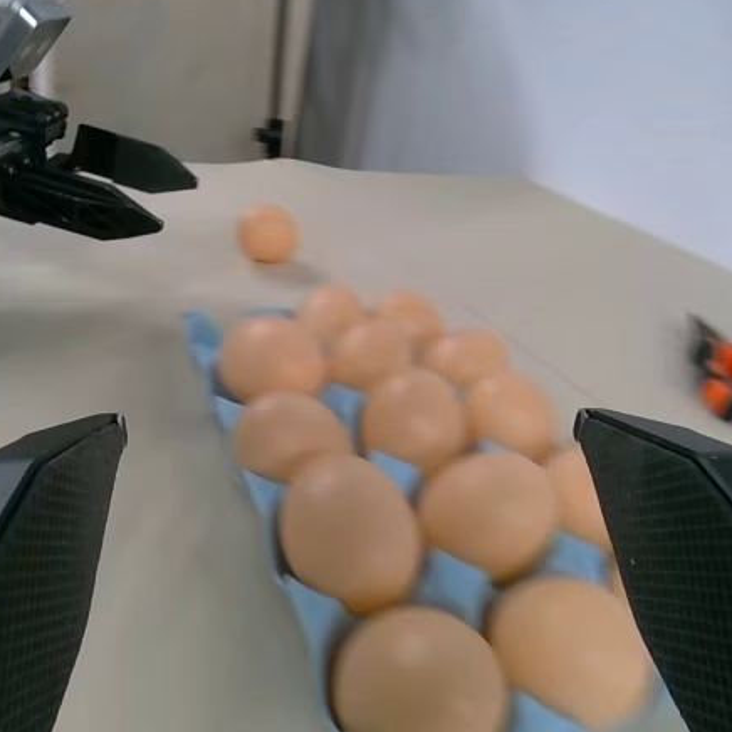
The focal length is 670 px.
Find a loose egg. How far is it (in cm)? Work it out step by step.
Pixel: (269, 235)
Endpoints: (237, 235), (299, 235)
Span in pixels = 299 - 237 = 62 px
Real span ≈ 4.5 cm
Depth = focal length × real span / span in pixels = 670 × 4.5 / 62 = 48.6 cm
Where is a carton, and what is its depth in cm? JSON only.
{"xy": [205, 339], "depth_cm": 32.2}
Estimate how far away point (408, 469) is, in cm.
24.3
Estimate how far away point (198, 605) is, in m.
0.22
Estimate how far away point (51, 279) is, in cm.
41.4
